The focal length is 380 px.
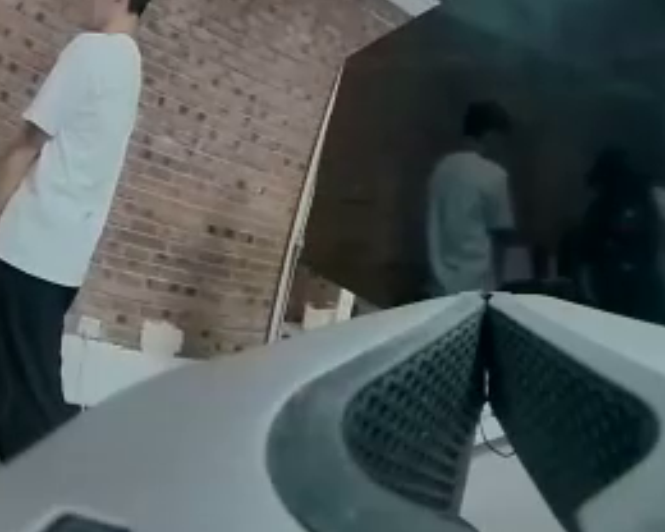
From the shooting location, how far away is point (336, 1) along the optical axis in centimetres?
185.0

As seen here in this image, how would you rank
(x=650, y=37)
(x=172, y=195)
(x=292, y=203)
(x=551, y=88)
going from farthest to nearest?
(x=292, y=203) → (x=172, y=195) → (x=551, y=88) → (x=650, y=37)

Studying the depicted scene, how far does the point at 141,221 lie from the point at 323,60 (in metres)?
1.18

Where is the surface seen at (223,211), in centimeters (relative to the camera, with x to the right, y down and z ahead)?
(-50.9, -23.6, 190.2)

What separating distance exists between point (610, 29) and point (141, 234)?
1.86m

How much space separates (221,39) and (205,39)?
0.07 m

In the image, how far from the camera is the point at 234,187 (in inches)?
74.51

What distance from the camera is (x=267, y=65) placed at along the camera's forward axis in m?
1.81

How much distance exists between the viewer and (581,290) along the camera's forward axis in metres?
0.40

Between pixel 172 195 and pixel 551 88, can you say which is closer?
pixel 551 88

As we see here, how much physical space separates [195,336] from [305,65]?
1419 mm

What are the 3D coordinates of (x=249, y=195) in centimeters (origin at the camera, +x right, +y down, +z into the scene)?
(-40.3, -31.9, 193.5)

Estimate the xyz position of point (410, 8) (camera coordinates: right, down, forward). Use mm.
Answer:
(403, -1585, 2035)

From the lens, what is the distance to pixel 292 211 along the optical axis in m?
2.04

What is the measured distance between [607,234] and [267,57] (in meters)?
1.86

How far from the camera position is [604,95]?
0.35 m

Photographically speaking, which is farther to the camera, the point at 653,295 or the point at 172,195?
the point at 172,195

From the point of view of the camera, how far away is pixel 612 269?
0.36m

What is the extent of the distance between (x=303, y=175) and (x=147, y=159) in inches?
28.99

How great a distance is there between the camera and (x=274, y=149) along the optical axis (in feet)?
6.34

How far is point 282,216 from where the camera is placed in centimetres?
202.4

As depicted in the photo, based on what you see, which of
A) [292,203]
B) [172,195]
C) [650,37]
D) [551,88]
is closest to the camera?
[650,37]
